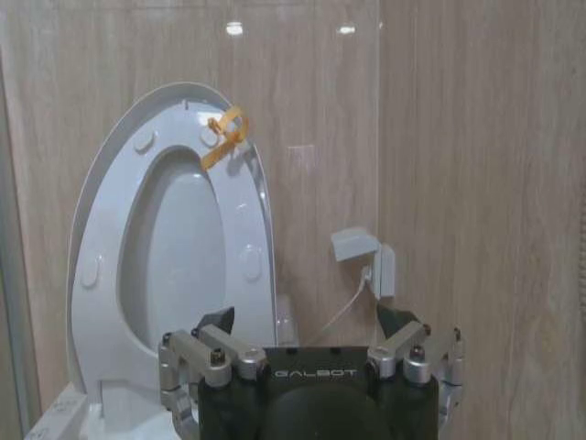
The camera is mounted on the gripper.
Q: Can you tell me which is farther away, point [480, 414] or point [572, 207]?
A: point [480, 414]
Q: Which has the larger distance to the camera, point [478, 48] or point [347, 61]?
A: point [347, 61]
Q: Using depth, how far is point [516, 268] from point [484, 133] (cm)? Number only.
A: 14.9
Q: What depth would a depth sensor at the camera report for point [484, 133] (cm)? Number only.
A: 41.5
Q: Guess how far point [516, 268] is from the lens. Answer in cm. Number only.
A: 35.7
